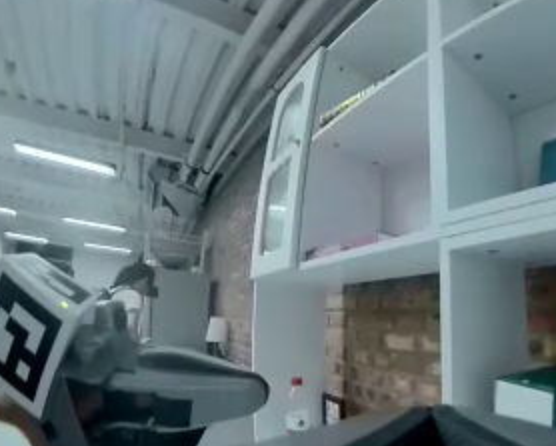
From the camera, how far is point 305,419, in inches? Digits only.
30.8
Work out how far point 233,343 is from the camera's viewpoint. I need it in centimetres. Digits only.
227.6
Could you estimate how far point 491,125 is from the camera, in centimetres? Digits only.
42.2
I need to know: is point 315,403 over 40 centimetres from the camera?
Yes
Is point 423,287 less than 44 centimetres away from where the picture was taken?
No
